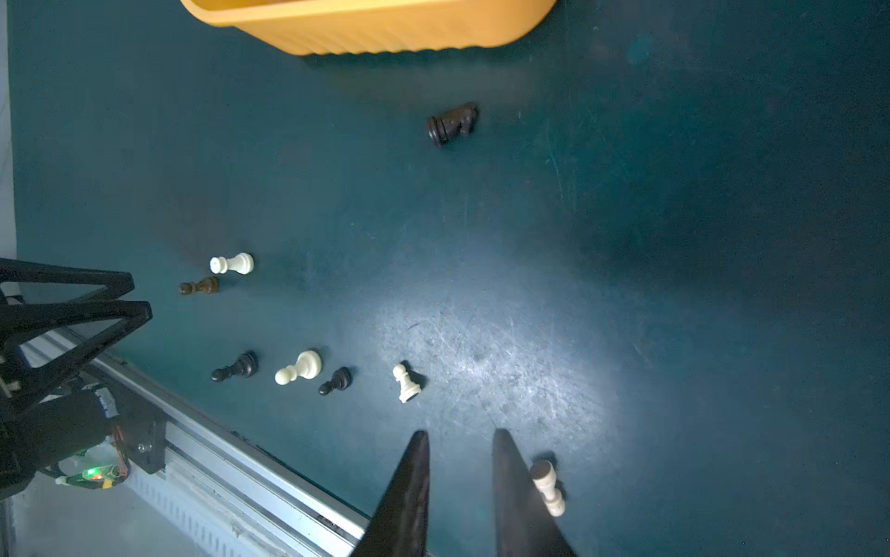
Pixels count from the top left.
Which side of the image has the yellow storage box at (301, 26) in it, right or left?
left
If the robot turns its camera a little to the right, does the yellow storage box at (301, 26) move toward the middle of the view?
no
